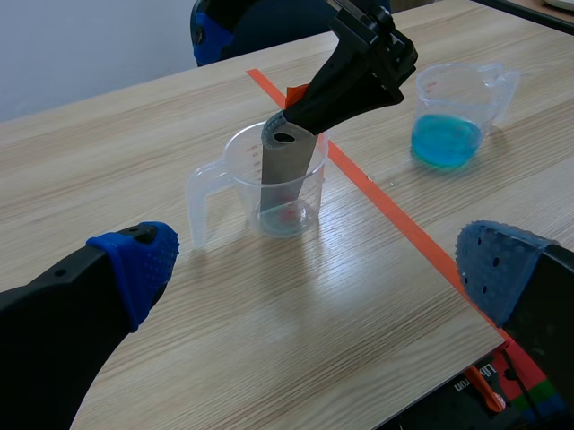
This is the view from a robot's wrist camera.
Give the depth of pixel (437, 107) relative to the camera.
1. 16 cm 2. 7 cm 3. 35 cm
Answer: 3
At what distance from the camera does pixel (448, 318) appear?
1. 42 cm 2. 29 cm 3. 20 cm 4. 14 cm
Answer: 2
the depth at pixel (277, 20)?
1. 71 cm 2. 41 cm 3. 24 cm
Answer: 1
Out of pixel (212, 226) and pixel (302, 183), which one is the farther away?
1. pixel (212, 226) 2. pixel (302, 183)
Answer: 1
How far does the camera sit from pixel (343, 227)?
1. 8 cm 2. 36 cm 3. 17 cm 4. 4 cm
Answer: 2
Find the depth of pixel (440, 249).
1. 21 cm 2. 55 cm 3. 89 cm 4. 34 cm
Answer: 4
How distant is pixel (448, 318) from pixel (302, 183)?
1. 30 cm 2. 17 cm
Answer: 2
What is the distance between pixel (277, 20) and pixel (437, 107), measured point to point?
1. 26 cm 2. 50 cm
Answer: 2
